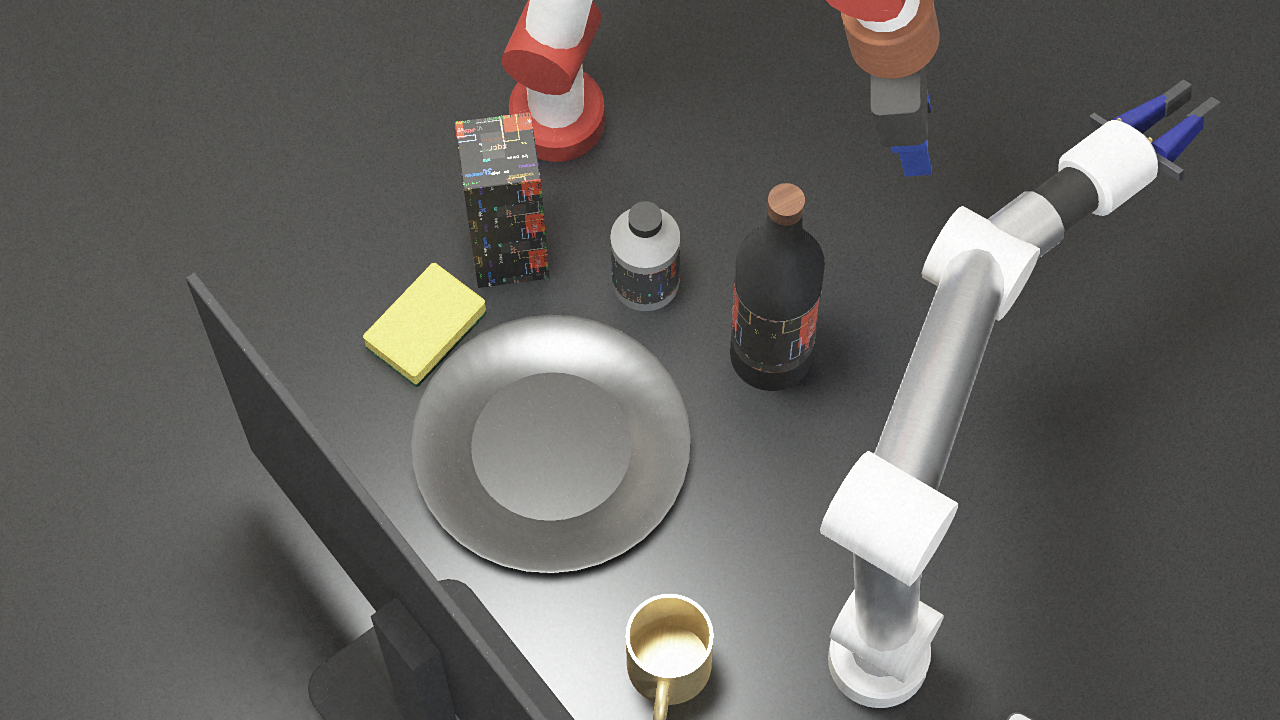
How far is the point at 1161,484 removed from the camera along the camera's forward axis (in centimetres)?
228.2

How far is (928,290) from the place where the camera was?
2363 millimetres

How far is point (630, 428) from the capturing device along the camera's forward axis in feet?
7.55

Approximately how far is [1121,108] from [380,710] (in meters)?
0.91

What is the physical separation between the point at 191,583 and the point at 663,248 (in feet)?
1.68

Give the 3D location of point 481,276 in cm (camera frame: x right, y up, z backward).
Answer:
(-14.6, 7.7, -234.5)

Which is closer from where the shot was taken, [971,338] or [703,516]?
[971,338]

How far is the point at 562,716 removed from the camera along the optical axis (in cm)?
218.6

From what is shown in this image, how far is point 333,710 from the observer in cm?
219.0

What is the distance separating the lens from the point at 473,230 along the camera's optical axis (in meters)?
2.26

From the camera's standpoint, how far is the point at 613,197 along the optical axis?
240.5 centimetres

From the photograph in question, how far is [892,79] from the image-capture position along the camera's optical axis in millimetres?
2056

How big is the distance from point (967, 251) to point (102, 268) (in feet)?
2.76

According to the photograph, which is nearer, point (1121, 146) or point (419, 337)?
point (1121, 146)

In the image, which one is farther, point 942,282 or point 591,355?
point 591,355

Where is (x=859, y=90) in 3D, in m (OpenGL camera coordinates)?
(0.212, 0.260, -2.452)

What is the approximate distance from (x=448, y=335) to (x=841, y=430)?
36.8 cm
